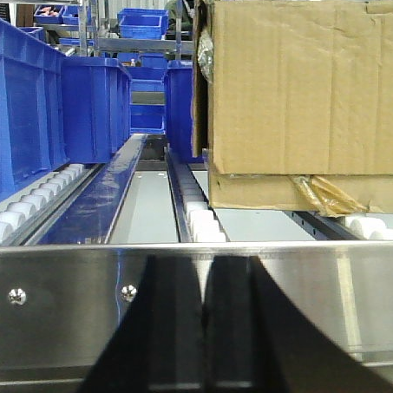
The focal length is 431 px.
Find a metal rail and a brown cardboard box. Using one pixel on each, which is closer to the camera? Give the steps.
Metal rail: pixel (29, 298), depth ≈ 21.9 cm
Brown cardboard box: pixel (342, 97), depth ≈ 39.1 cm
Compare the depths: 21.9 < 39.1
Answer: metal rail
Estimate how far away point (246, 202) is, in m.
0.41
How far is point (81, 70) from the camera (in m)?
0.68
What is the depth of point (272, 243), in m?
0.24
